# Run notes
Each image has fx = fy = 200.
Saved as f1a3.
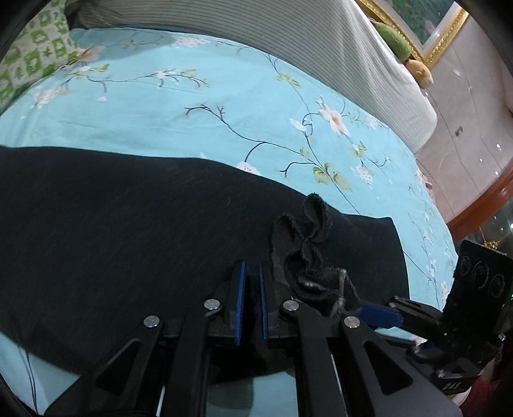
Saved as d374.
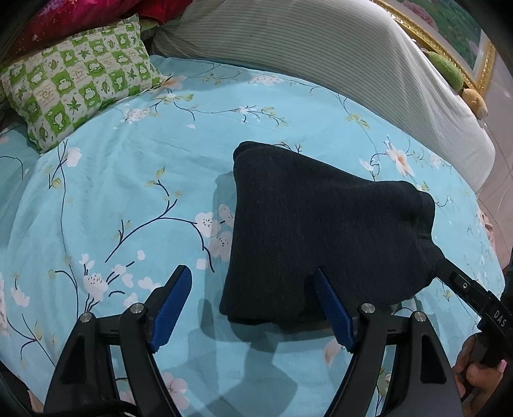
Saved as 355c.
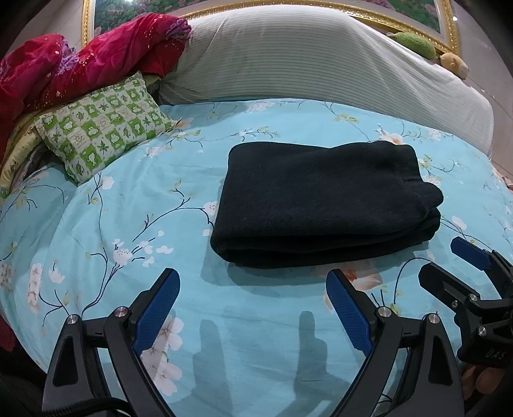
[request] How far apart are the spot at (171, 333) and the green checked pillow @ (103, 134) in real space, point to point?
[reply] Somewhere around 405 mm.
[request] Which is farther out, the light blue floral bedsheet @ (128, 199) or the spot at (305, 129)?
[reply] The spot at (305, 129) is further.
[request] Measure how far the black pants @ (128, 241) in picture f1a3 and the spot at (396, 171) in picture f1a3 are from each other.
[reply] 627 mm or so.
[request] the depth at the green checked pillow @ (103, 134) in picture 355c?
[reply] Maybe 302 mm.
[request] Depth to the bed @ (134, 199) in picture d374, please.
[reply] About 175 mm.
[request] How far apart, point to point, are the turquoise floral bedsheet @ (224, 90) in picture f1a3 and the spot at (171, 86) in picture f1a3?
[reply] That's roughly 85 mm.
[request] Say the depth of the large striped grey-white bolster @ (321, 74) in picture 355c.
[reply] About 441 mm.
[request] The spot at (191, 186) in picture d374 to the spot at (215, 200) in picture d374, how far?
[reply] About 31 mm apart.
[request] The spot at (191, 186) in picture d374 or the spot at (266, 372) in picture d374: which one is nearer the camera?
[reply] The spot at (266, 372) in picture d374 is closer to the camera.
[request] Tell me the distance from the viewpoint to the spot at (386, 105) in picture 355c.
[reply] Around 443 mm.
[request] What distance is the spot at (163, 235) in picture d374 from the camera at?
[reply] It's 160 mm away.
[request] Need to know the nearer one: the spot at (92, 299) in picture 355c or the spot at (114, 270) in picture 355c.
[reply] the spot at (92, 299) in picture 355c
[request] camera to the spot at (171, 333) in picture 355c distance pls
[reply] Its depth is about 116 mm.
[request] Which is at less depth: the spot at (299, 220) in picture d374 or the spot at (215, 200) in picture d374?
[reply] The nearer one is the spot at (299, 220) in picture d374.
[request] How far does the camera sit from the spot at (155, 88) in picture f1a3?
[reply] Somewhere near 205 mm.
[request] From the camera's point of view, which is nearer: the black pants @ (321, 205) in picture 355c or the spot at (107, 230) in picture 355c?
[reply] That would be the black pants @ (321, 205) in picture 355c.
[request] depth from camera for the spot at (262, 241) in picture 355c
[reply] I'd say 137 mm.
